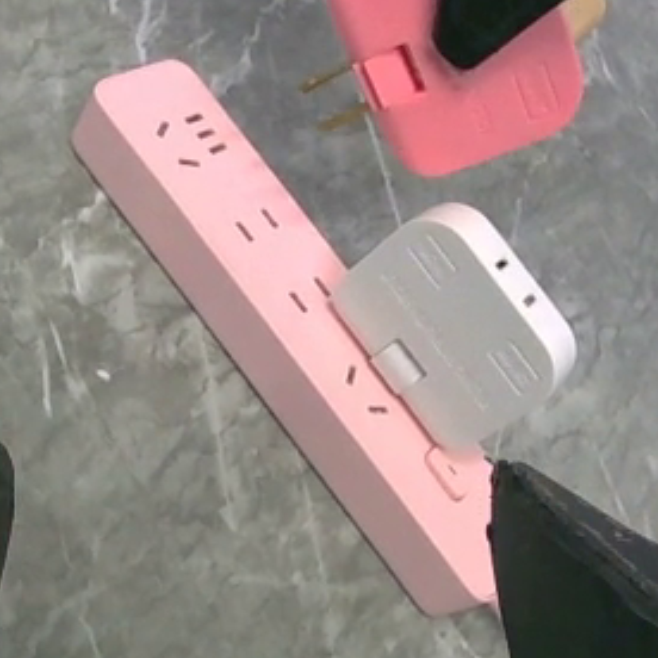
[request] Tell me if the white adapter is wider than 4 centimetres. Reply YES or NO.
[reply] YES
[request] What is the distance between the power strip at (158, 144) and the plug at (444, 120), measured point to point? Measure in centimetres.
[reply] A straight line from the power strip at (158, 144) to the plug at (444, 120) would be 9.1 centimetres long.
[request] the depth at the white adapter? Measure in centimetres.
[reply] The distance between the lens and the white adapter is 26.8 centimetres.
